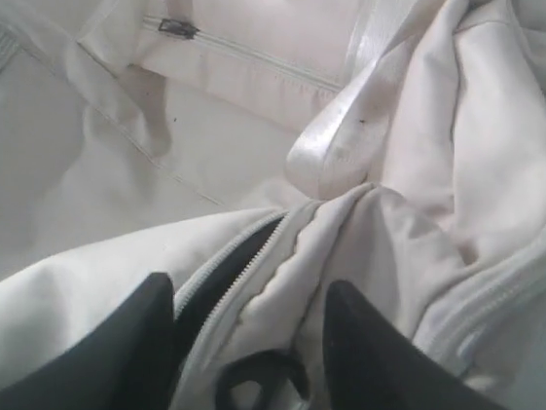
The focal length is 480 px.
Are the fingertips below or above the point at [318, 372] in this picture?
Above

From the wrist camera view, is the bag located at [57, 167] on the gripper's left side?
Yes

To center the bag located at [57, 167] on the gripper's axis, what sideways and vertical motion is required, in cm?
Left by 15 cm, then down by 5 cm

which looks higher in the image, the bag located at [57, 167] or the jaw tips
The bag located at [57, 167]

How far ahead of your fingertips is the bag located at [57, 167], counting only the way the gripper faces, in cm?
About 26 cm

